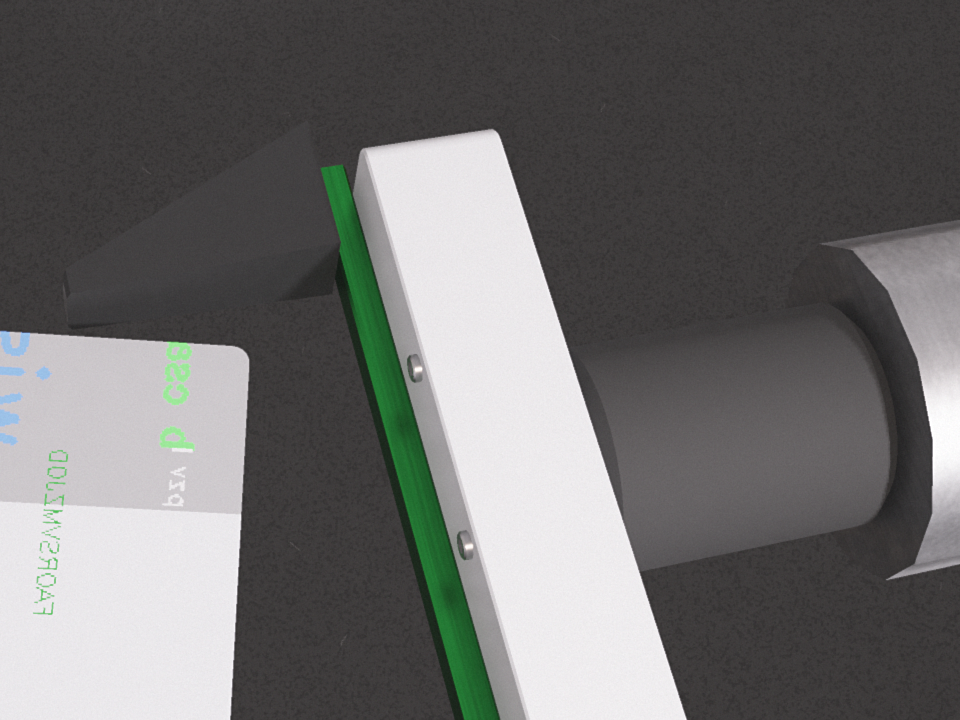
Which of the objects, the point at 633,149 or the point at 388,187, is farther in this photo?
the point at 633,149

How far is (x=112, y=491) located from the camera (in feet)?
1.191

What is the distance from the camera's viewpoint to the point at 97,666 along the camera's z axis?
34.8cm

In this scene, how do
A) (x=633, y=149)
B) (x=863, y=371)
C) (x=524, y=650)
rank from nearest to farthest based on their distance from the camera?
(x=524, y=650) → (x=863, y=371) → (x=633, y=149)

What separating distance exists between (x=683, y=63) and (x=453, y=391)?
4.176ft

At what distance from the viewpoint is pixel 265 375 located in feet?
4.804

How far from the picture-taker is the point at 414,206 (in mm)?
374

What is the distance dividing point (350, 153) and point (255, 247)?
3.896 ft

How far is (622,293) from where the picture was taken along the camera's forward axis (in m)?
1.496

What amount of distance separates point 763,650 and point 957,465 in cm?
101.5

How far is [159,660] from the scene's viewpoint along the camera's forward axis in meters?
0.350

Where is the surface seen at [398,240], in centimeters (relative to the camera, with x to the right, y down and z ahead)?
(-1.4, -2.1, 37.0)

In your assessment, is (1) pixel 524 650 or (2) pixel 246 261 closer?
(1) pixel 524 650

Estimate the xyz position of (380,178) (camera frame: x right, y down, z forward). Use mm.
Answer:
(-18, -33, 375)

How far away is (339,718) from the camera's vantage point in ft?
4.391

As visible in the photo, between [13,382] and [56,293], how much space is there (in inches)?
45.33

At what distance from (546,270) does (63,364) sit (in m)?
1.142

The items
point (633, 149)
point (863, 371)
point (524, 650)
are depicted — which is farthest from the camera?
point (633, 149)

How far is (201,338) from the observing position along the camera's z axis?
58.24 inches

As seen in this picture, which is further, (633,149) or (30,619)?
(633,149)

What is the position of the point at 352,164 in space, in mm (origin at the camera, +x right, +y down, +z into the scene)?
(-95, -145, 1553)

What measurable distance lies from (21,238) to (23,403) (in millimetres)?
1185

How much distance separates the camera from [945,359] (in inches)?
14.31
